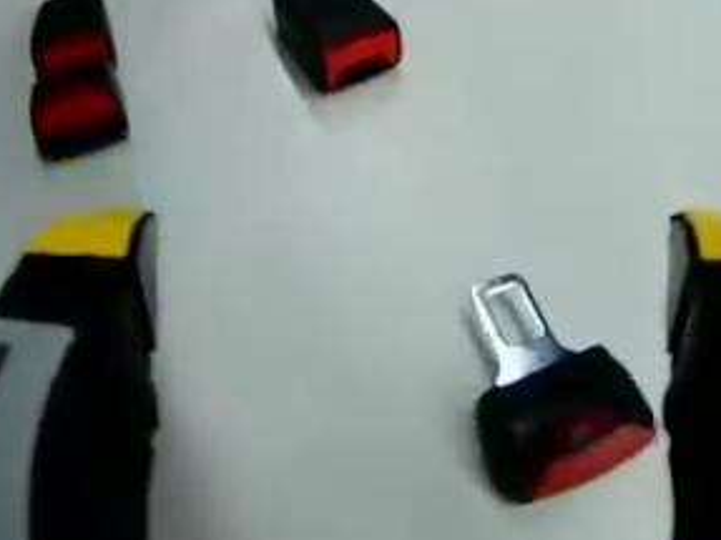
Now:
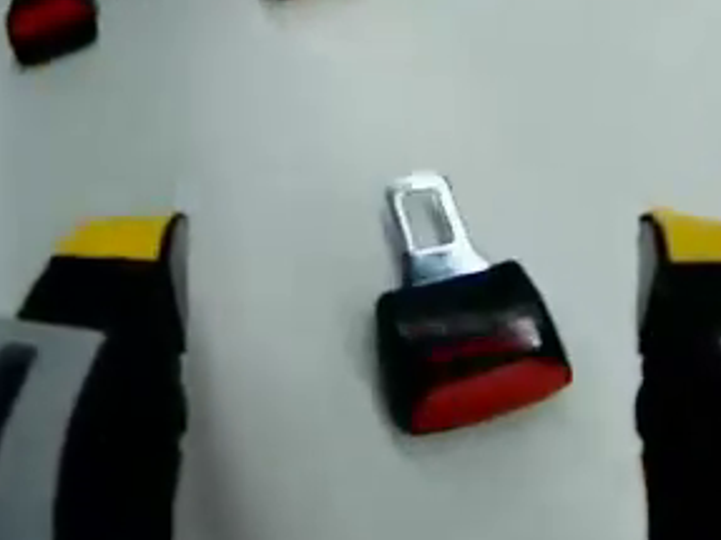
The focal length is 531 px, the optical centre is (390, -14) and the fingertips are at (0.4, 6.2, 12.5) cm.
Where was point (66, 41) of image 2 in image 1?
[97, 137]
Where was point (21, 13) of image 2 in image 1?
[45, 107]
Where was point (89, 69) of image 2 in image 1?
[125, 166]
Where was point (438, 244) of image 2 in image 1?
[524, 339]
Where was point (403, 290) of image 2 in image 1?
[501, 384]
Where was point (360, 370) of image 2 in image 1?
[461, 458]
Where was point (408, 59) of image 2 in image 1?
[460, 158]
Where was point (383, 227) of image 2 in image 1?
[466, 325]
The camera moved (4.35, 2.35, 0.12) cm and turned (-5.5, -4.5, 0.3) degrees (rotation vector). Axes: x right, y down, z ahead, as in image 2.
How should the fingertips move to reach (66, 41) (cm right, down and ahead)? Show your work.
Same point in image 1: (97, 137)
Lens distortion: too large to triangulate
Depth by eye ≈ 23.8 cm
Right of the camera ≈ -16.9 cm
Down from the camera ≈ 2.9 cm
From the fingertips = (right, down, depth) − fingertips = (-16.9, 2.9, 23.8) − (0.4, 6.2, 12.5) = (-17.3, -3.3, 11.3) cm
Between the fingers? no
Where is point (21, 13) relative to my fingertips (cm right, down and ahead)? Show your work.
Same point in image 1: (45, 107)
Lens distortion: too large to triangulate
Depth by eye ≈ 22.5 cm
Right of the camera ≈ -19.0 cm
Down from the camera ≈ 1.4 cm
From the fingertips = (right, down, depth) − fingertips = (-19.0, 1.4, 22.5) − (0.4, 6.2, 12.5) = (-19.4, -4.8, 10.0) cm
Between the fingers? no
